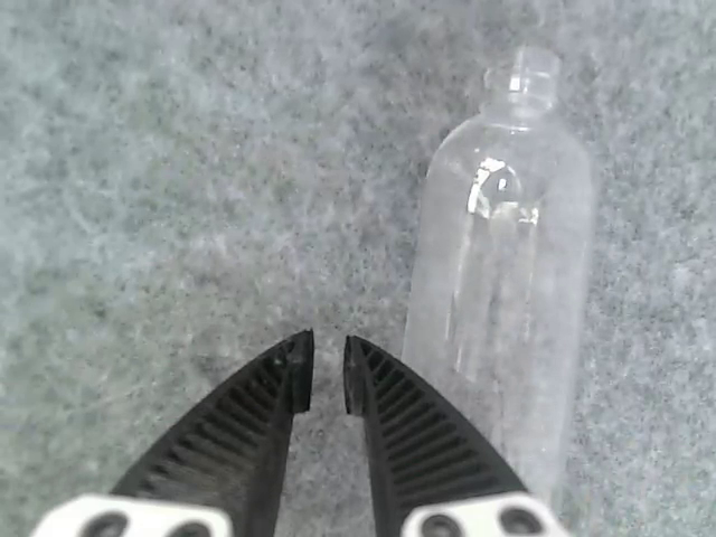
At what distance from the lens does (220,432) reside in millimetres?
93

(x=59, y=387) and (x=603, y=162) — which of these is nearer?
(x=59, y=387)

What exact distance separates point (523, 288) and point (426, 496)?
3.40 inches

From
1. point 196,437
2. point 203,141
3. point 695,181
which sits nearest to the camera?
point 196,437

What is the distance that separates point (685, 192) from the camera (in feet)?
0.57

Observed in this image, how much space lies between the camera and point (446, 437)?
9.5cm

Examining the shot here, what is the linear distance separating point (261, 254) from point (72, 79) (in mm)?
60

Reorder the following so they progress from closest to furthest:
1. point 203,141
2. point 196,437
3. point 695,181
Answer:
point 196,437 < point 203,141 < point 695,181

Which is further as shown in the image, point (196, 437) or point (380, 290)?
point (380, 290)

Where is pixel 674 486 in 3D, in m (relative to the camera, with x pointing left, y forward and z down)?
(-0.106, 0.175, 0.075)

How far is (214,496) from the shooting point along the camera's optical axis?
0.261ft

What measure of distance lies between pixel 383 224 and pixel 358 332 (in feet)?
0.10

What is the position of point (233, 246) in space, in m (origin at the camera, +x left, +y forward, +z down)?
(0.035, 0.129, -0.006)

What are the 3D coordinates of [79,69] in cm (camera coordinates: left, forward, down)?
(6.8, 11.9, -4.7)

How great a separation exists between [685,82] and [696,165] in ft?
0.09

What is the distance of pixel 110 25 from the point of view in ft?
0.40

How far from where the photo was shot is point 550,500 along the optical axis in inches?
6.28

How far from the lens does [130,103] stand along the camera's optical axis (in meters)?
0.12

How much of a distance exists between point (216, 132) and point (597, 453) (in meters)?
0.15

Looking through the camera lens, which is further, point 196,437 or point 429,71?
point 429,71

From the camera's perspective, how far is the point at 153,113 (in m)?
0.12

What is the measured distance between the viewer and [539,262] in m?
0.15

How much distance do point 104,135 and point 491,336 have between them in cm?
11.5
